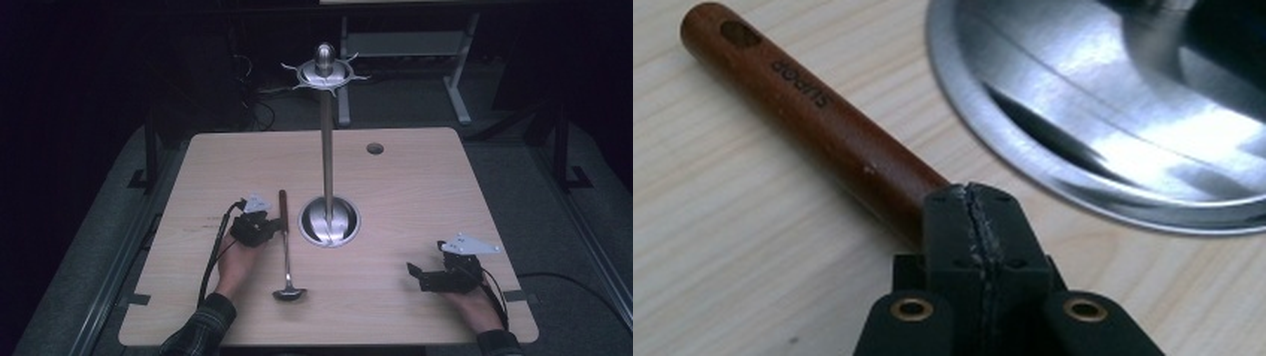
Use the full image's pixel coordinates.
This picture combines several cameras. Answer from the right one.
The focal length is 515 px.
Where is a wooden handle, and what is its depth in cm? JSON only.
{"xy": [811, 109], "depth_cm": 12.4}
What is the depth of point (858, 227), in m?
0.13
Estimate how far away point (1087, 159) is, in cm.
14.5
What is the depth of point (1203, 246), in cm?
13.6
